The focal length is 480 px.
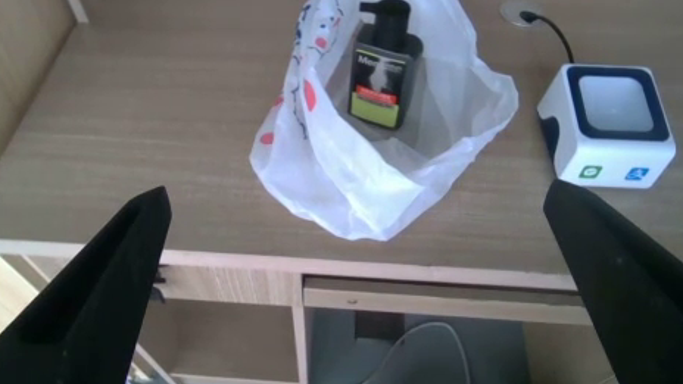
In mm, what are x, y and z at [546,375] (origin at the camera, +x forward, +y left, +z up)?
(1001, -417, -377)

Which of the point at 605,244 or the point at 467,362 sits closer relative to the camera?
the point at 605,244

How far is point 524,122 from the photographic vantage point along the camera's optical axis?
55.8 cm

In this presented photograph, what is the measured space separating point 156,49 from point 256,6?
0.15 meters

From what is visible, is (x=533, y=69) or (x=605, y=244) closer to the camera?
(x=605, y=244)

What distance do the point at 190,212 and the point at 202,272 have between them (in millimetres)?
77

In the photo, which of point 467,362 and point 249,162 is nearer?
point 249,162

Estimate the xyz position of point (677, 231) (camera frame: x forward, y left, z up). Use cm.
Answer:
(48.4, -32.0, -3.9)

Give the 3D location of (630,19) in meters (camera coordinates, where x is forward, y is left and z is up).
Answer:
(0.686, -0.382, 0.228)

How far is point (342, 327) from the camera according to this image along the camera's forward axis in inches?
44.07

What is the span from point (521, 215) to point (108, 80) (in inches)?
18.73

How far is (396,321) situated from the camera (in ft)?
3.73

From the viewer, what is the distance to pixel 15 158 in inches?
18.80

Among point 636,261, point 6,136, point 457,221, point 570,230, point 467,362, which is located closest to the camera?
point 636,261

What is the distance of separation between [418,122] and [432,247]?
154 millimetres

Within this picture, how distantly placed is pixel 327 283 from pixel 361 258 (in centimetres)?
9.6

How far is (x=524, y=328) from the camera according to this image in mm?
1143

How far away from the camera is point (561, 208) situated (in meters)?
0.12

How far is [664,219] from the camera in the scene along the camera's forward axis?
49.1 centimetres

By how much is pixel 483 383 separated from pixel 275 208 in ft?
2.67

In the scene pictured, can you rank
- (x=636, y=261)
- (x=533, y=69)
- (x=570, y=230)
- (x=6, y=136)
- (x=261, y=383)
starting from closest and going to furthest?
(x=636, y=261), (x=570, y=230), (x=6, y=136), (x=533, y=69), (x=261, y=383)

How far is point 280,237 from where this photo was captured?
1.449 ft

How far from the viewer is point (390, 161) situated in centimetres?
49.9
